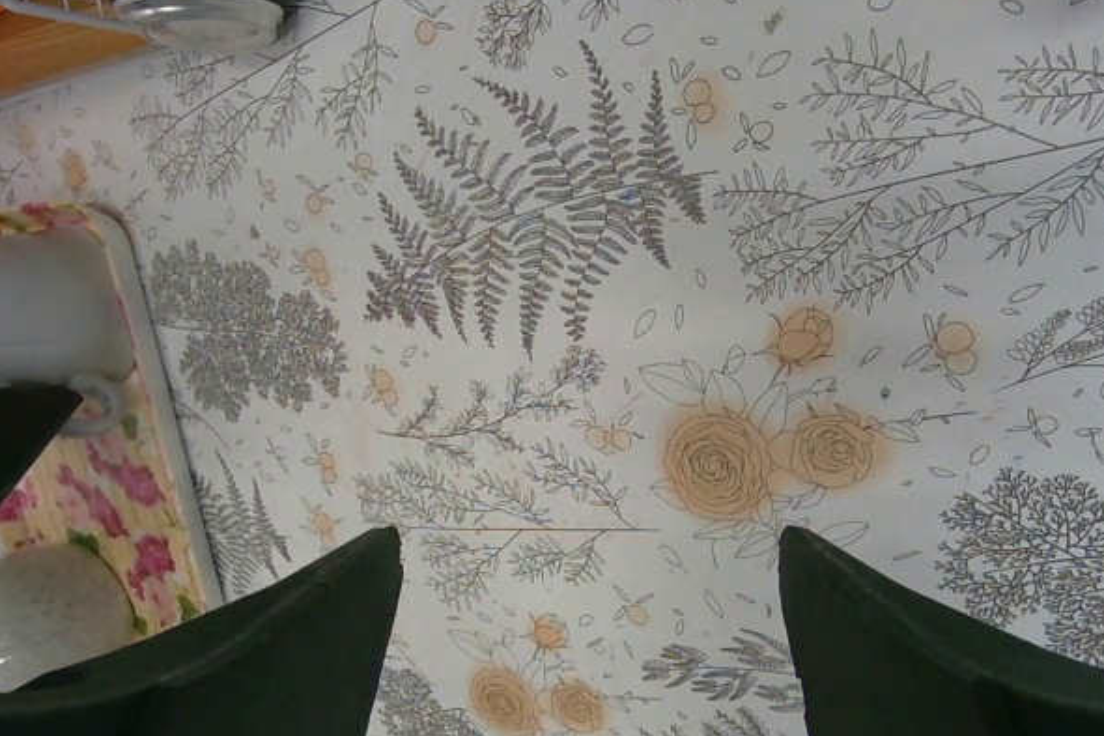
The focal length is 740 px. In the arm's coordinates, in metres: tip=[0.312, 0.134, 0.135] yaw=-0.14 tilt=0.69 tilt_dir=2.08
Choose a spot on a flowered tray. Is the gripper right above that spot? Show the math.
Flowered tray: pixel (111, 494)
Where the gripper would land: (751, 398)
Gap right in the image ≈ -0.386 m
Gap up in the image ≈ -0.106 m
Image right, in the arm's axes = (cos(yaw), sin(yaw)) = (cos(-0.14), sin(-0.14)) = (0.990, -0.140)
Image up, in the arm's axes = (-sin(yaw), cos(yaw)) = (0.140, 0.990)
Move = gap right × image right + gap up × image up = -0.386 × (0.990, -0.140) + (-0.106) × (0.140, 0.990) = (-0.397, -0.051) m
New position = tip + move = (0.312, 0.134) + (-0.397, -0.051) = (-0.085, 0.083) m
Length of the move = √((-0.397)² + (-0.051)²) = 0.400 m
Lined up (within 0.02 m)? 0.400 ≥ 0.02, so no
